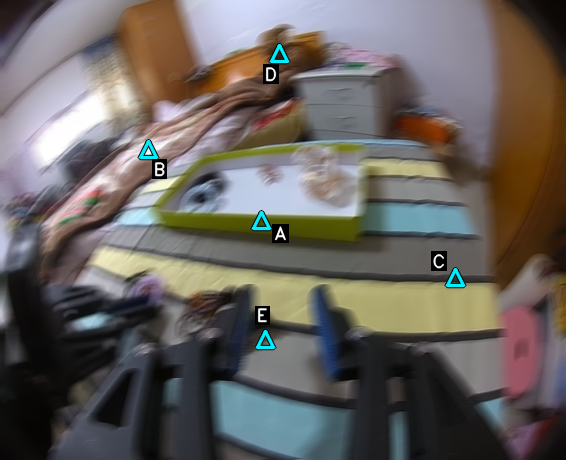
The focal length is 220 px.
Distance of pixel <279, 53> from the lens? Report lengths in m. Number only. 0.898
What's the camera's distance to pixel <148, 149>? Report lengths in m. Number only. 0.996
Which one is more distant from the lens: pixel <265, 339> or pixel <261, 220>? pixel <261, 220>
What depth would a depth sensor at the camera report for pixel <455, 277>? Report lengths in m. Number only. 0.144
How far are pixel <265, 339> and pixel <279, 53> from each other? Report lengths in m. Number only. 1.337
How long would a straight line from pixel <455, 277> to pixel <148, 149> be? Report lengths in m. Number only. 1.354
